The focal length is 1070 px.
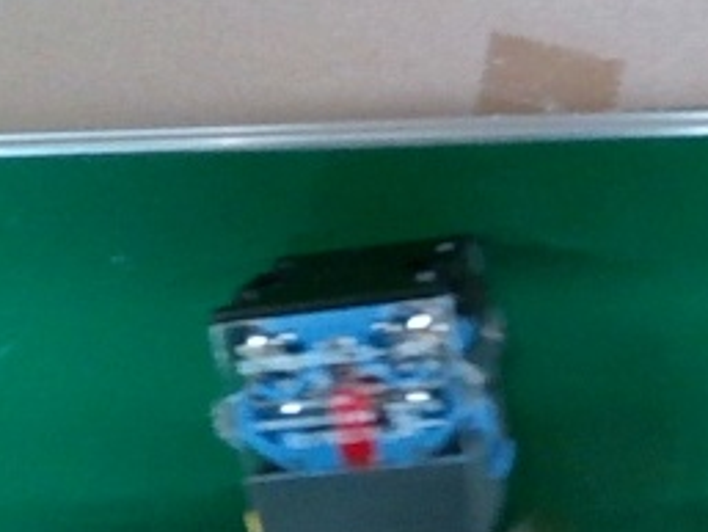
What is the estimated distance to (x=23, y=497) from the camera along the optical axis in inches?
7.62

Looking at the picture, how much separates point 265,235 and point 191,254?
1.3cm

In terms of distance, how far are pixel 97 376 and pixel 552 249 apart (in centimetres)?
7.7

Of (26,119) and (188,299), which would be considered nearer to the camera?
(188,299)

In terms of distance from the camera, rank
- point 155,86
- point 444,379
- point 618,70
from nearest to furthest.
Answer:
point 444,379, point 618,70, point 155,86

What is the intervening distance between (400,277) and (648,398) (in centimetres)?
4.6

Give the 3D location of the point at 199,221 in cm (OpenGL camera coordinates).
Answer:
(-2.3, 0.7, -17.4)

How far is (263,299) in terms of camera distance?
0.152 meters

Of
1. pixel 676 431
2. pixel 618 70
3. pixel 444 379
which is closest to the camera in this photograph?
pixel 444 379

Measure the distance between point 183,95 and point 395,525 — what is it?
0.428 feet

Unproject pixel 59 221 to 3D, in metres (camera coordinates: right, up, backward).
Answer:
(-0.045, 0.007, -0.179)

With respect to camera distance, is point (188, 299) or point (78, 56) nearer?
point (188, 299)

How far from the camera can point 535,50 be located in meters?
0.225

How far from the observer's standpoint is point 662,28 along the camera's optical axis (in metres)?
0.217

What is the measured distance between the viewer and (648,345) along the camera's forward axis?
0.532ft

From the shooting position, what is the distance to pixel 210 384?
180 mm

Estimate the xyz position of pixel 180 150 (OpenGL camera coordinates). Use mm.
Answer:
(-26, 18, -172)

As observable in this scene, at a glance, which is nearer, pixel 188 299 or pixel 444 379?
pixel 444 379

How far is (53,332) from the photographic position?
184mm

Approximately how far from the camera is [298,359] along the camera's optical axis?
14.7cm

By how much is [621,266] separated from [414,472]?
0.148 ft

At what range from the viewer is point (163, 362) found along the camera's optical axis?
181 mm

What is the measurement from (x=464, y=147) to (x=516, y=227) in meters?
0.015
